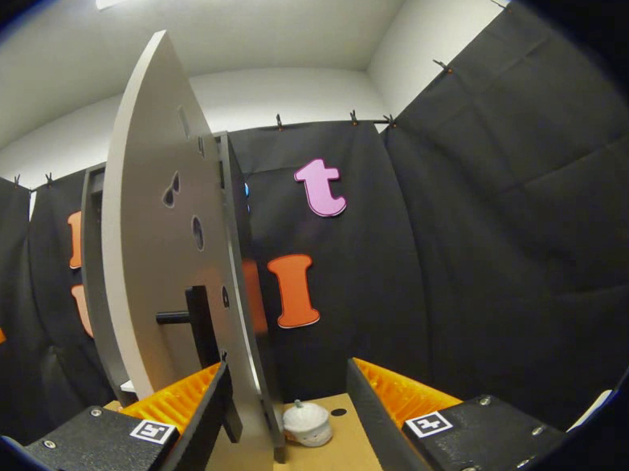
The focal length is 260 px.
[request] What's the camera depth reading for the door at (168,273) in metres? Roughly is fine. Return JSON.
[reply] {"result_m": 0.17}
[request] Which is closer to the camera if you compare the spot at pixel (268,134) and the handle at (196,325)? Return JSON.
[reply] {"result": "handle at (196,325)"}
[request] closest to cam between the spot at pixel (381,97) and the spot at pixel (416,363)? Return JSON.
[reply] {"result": "spot at pixel (416,363)"}
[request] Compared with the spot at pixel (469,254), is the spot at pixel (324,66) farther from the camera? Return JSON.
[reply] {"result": true}
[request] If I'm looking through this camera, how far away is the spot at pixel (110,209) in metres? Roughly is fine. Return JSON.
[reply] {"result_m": 0.12}
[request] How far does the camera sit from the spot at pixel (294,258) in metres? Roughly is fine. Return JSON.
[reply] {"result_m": 1.03}
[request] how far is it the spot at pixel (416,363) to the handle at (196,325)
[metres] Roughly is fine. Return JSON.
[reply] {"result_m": 1.09}
